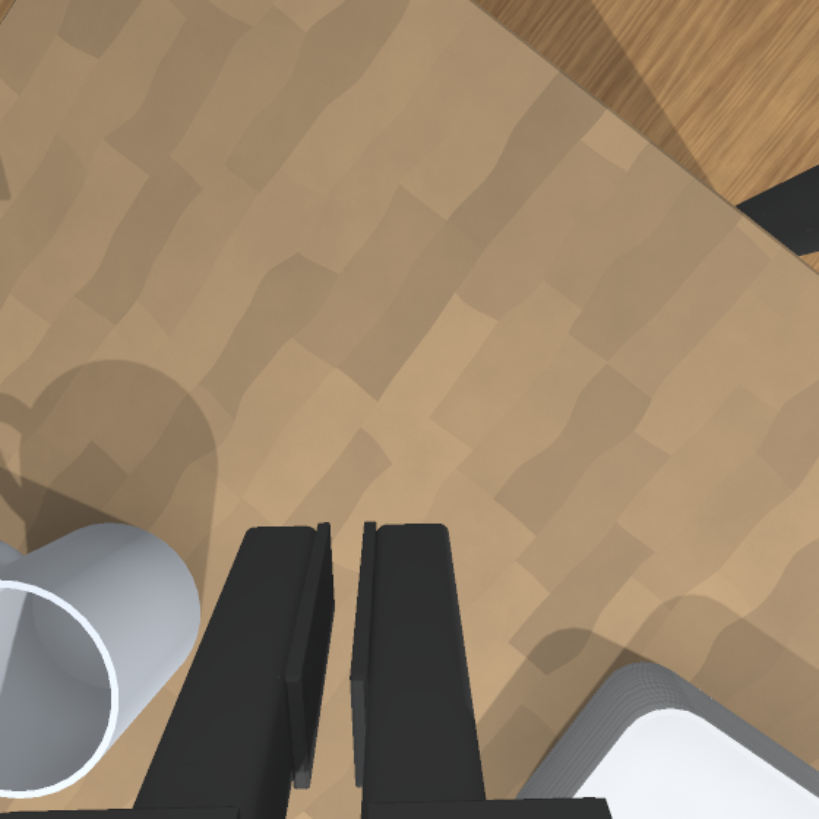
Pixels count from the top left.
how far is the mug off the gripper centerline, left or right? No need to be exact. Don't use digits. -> Left: seven inches.
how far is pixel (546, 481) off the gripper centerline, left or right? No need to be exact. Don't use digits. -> Right: three inches.
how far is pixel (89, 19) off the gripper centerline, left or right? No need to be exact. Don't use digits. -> Left: five inches.
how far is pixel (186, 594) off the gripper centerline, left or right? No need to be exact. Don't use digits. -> Left: four inches.
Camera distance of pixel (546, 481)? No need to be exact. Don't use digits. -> Thirteen inches.
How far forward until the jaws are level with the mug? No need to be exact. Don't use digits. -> Seven inches.
